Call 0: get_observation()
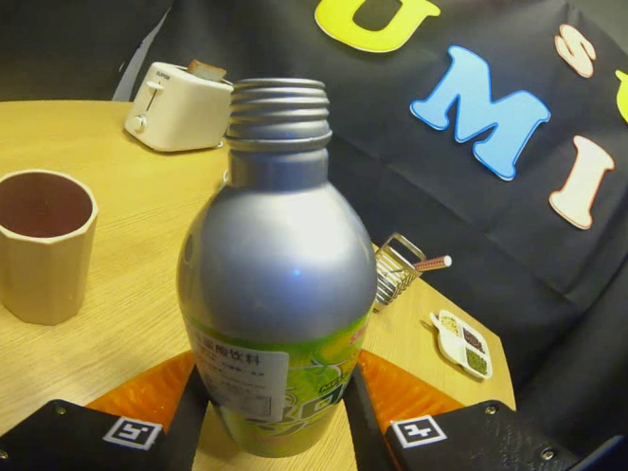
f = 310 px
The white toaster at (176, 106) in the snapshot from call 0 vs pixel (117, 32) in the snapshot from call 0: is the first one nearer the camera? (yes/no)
Yes.
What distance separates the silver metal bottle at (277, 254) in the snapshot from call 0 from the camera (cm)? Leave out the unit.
7.5
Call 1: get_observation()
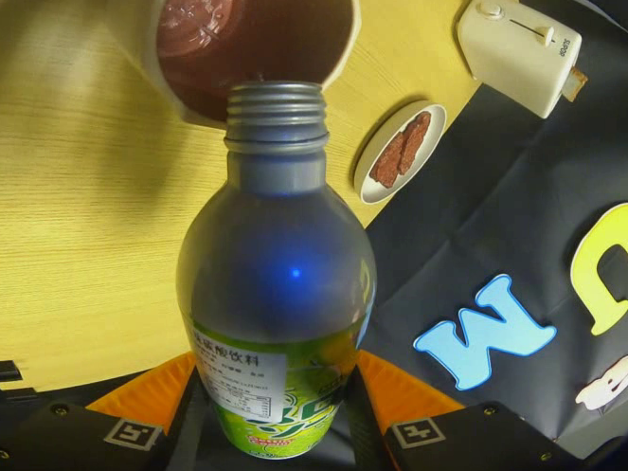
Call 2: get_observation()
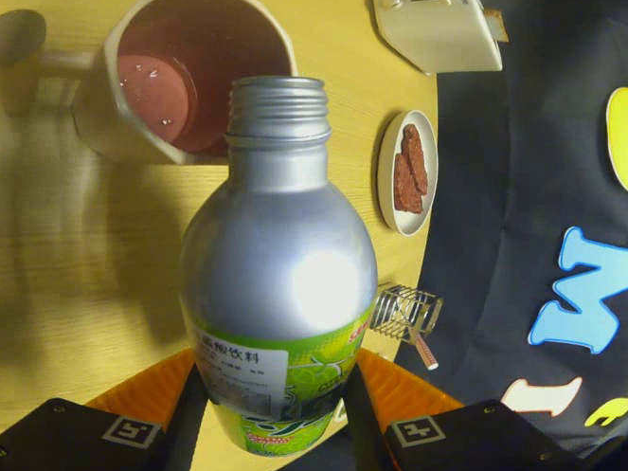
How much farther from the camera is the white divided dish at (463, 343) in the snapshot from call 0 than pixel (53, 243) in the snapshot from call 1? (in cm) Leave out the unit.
23.9
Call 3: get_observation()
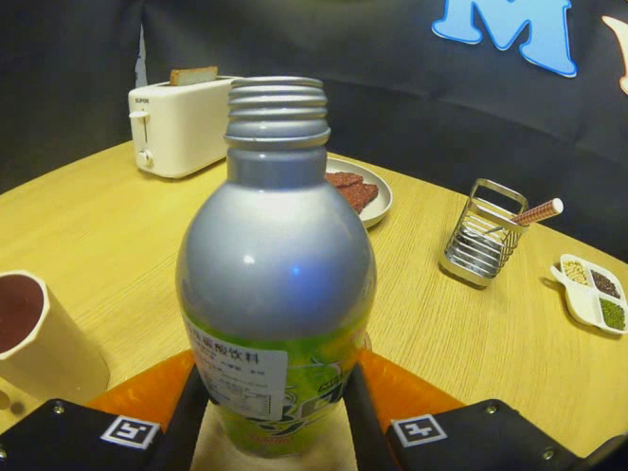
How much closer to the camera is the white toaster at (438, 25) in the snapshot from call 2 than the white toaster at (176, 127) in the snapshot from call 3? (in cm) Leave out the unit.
12.3
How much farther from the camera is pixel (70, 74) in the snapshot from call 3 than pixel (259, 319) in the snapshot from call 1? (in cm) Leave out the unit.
49.2
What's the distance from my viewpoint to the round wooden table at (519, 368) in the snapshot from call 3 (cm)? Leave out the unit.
21.0
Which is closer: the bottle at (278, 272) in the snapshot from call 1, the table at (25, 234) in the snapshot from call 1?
bottle
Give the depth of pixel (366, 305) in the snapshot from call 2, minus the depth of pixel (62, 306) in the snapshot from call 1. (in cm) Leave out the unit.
-18.0
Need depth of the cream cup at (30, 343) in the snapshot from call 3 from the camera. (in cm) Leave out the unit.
10.2
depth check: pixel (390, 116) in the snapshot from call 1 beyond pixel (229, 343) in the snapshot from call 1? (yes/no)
Yes.
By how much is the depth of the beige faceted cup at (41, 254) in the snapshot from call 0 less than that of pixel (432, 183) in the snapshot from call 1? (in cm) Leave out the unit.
54.1
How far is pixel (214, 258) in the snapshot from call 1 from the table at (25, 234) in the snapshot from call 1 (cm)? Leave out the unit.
24.3
